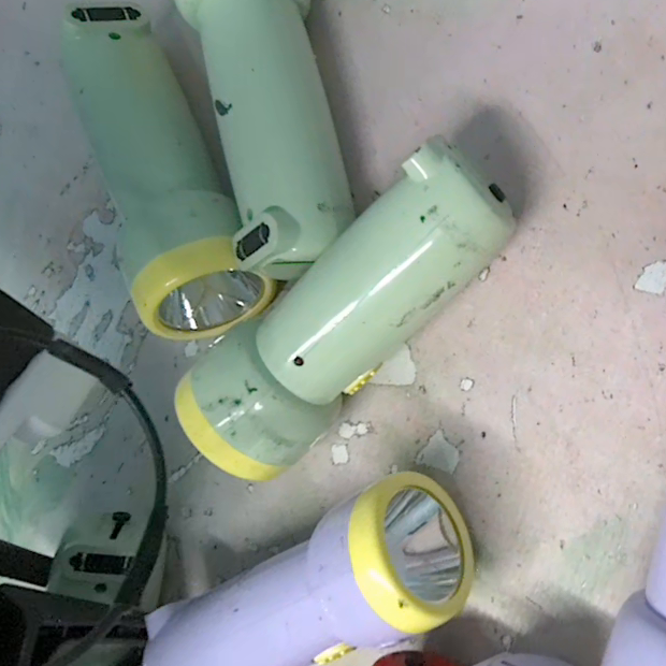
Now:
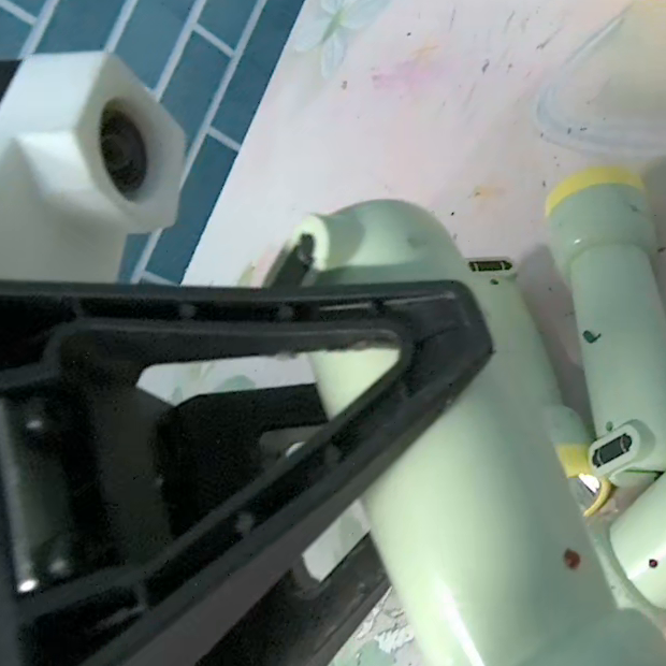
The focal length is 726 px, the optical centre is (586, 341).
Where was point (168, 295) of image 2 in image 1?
moved
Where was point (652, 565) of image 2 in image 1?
[298, 364]
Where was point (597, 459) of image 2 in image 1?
[241, 251]
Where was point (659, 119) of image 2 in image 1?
out of view
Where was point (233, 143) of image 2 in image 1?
out of view
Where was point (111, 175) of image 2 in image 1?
moved
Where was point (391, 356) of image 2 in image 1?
moved
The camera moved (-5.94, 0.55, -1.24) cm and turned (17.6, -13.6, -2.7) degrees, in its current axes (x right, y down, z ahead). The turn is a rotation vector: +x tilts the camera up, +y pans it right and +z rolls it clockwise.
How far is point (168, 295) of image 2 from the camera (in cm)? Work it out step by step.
Same point in image 1: it moved, so can't triangulate
Estimated depth ≈ 11.8 cm
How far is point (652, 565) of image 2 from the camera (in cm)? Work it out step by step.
Same point in image 1: (298, 364)
Lens distortion: small, but non-square pixels can throw off triangulation
Estimated depth ≈ 24.3 cm
